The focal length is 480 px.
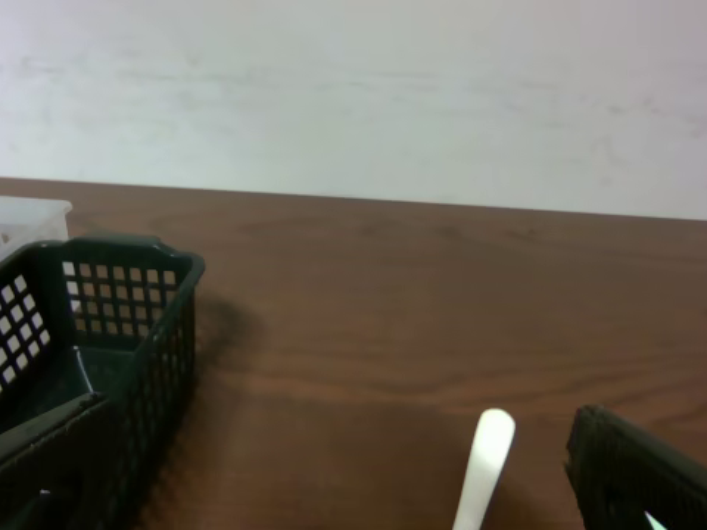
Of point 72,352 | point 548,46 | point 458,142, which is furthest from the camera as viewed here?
point 458,142

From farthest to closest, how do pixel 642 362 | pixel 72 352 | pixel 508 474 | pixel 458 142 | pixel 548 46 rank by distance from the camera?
pixel 458 142
pixel 548 46
pixel 642 362
pixel 72 352
pixel 508 474

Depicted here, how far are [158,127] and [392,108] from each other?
285mm

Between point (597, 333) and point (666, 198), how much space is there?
309 millimetres

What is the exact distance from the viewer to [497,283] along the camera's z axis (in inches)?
18.32

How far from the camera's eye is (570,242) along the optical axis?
0.547m

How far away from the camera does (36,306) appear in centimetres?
31.3

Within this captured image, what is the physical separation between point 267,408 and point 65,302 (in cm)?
16.2

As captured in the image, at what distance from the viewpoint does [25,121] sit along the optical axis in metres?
0.577

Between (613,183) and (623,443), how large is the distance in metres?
0.601

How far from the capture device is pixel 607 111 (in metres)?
0.550

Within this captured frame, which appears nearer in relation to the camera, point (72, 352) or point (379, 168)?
point (72, 352)

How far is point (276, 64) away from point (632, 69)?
39.2cm

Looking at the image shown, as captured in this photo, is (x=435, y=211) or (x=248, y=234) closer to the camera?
(x=248, y=234)

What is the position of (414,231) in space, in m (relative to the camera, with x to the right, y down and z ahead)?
(0.069, -0.038, 0.552)

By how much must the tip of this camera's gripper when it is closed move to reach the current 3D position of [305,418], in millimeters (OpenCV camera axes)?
(-29, 66, 216)

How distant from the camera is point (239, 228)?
21.14 inches

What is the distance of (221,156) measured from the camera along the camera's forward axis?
59.4cm

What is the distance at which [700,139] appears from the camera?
0.563 metres

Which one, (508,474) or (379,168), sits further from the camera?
(379,168)

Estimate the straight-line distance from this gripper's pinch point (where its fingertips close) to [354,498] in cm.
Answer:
19.5

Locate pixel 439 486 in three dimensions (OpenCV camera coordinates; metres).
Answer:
(0.049, 0.127, 0.274)

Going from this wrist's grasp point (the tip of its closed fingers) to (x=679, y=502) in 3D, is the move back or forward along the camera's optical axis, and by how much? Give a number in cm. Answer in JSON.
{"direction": "back", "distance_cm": 2.9}

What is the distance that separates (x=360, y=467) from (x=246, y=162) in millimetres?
424

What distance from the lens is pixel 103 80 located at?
546mm

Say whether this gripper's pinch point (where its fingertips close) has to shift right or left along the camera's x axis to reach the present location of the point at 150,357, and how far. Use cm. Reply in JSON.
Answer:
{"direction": "left", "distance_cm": 10.0}

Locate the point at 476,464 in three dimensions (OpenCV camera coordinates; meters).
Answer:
(0.073, 0.120, 0.288)
